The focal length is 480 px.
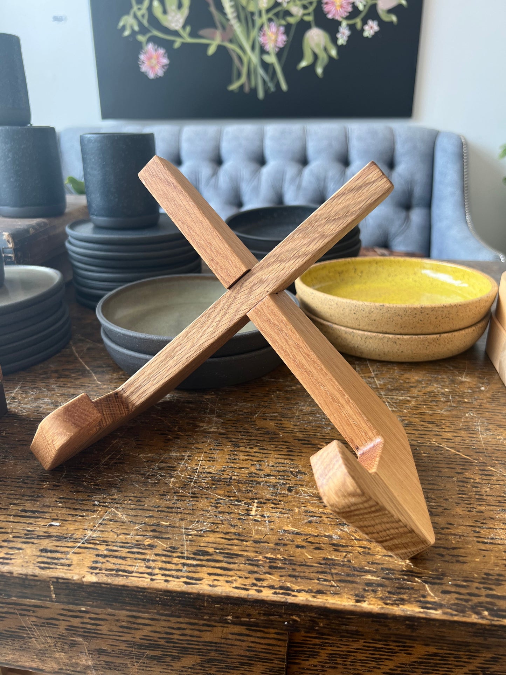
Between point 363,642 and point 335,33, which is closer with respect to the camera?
point 363,642

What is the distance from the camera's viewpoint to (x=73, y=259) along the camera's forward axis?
2.42 ft

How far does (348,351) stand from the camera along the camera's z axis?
0.60 m

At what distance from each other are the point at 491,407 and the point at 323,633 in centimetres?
30

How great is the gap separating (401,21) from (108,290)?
6.62 feet

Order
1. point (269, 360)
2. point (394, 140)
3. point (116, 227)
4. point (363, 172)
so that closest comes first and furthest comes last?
point (363, 172)
point (269, 360)
point (116, 227)
point (394, 140)

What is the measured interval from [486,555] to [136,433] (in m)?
0.31

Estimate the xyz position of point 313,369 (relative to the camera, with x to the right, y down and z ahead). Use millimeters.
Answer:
(47, 25, 374)

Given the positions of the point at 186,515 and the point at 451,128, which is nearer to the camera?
the point at 186,515

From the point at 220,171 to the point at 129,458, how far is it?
6.30ft

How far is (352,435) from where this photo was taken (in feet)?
1.23

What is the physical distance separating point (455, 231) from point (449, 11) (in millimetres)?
993

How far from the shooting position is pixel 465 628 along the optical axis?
0.29m

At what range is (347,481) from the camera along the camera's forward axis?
261 millimetres

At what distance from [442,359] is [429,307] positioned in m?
0.10

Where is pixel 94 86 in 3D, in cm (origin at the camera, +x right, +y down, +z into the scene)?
(-79, -125, 238)

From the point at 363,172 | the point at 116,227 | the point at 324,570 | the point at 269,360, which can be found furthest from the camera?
the point at 116,227

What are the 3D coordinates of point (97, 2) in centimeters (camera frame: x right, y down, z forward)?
(-71, -154, 220)

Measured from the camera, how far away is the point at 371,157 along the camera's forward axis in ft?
6.66

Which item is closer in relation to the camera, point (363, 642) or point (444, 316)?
point (363, 642)

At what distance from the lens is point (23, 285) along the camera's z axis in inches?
25.0

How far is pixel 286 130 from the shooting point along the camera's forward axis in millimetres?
2080

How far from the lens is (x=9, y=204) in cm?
83
